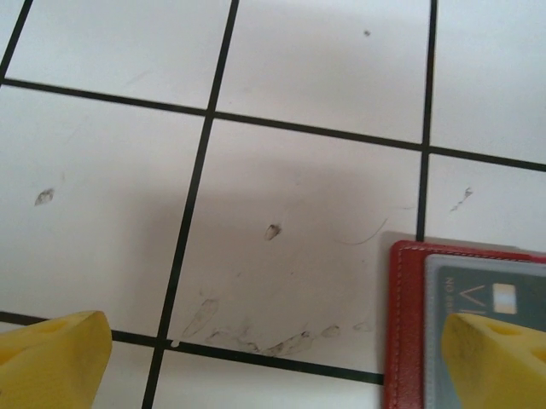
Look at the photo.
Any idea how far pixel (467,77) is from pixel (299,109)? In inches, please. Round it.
About 3 in

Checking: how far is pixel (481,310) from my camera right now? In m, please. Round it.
About 0.13 m

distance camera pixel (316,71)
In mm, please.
About 160 mm

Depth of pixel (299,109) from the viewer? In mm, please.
About 156 mm

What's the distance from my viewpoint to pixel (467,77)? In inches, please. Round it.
About 6 in

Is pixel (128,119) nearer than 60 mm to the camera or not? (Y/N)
N

